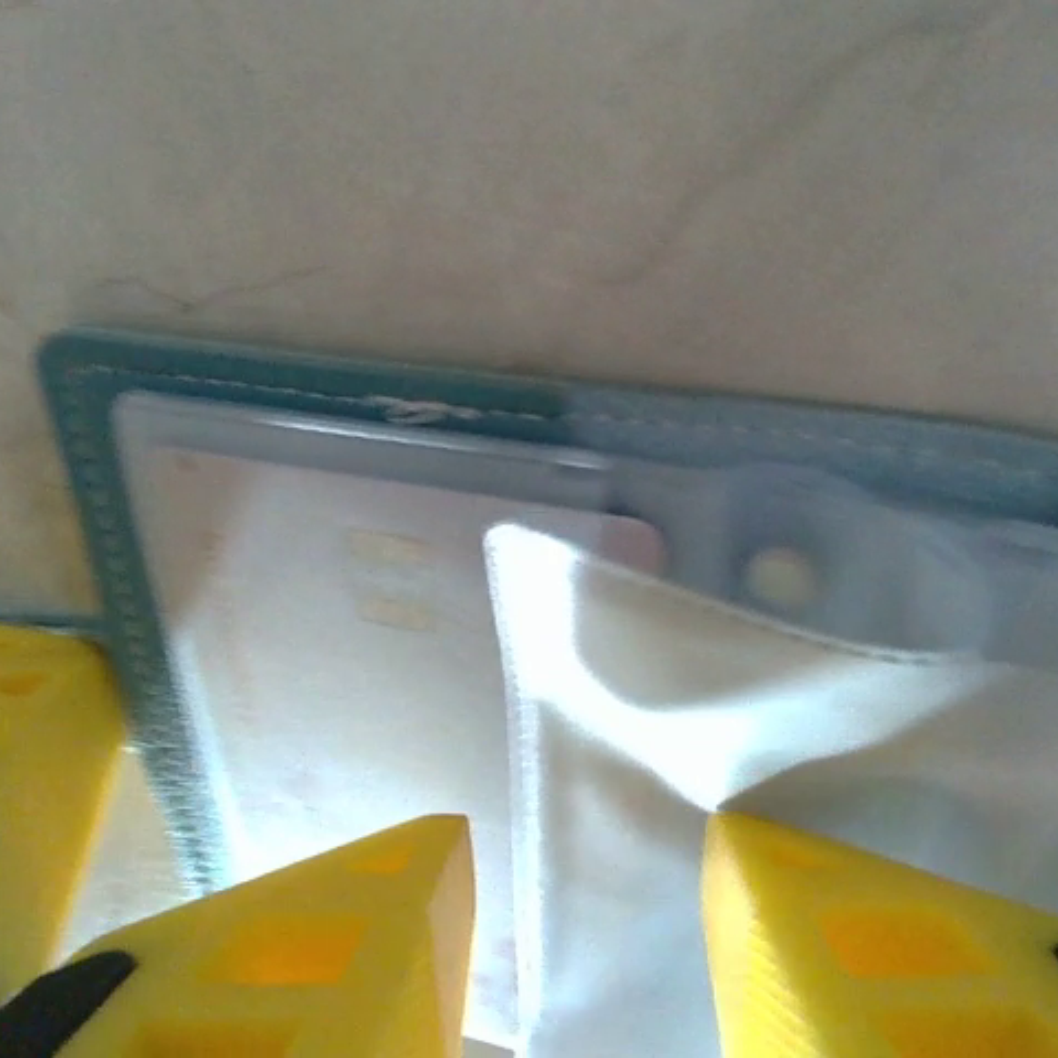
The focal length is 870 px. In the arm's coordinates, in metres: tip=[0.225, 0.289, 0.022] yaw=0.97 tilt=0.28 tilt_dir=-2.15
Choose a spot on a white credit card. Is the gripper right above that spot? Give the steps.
White credit card: at (322, 594)
Spot straight below the gripper: (597, 831)
Offset right in the image ~ -0.031 m
Offset up in the image ~ 0.025 m
Image right, in the arm's axes = (cos(yaw), sin(yaw)) = (cos(0.97), sin(0.97)) = (0.565, 0.825)
Image up, in the arm's axes = (-sin(yaw), cos(yaw)) = (-0.825, 0.565)
Move = offset right * image right + offset up * image up = -0.031 * (0.565, 0.825) + 0.025 * (-0.825, 0.565) = (-0.038, -0.011) m
Goal = tip + move = (0.225, 0.289) + (-0.038, -0.011) = (0.187, 0.278) m
Length of the move = sqrt((-0.038)**2 + (-0.011)**2) = 0.040 m
Lined up (within 0.02 m)? 0.040 >= 0.02, so no
